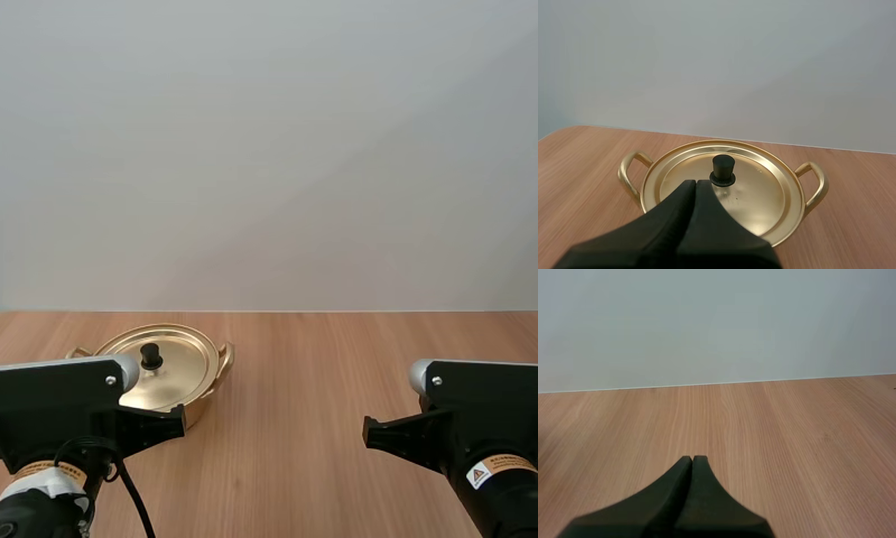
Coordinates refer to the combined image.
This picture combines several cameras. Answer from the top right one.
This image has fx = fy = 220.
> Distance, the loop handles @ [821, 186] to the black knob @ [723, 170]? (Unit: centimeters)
~9.5cm
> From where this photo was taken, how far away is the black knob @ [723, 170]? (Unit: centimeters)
~21.4cm
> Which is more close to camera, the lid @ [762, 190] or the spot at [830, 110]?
The lid @ [762, 190]
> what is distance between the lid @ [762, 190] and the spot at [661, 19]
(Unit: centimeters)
~29.2cm
